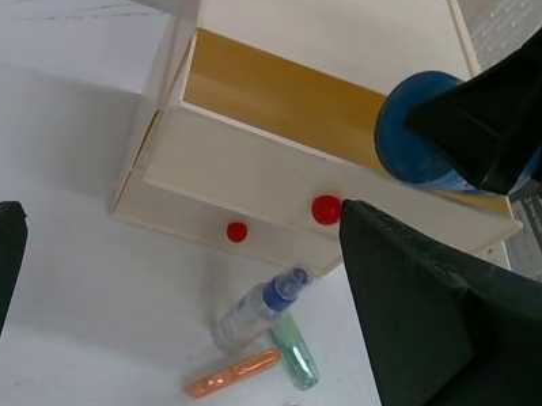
[request] If a tool sits on the right side of the green tube in the camera's view and pushes it sideways, will the green tube move away from the gripper?
[reply] no
[request] In the camera view, which side of the green tube, left or right, faces away from the gripper?
[reply] right
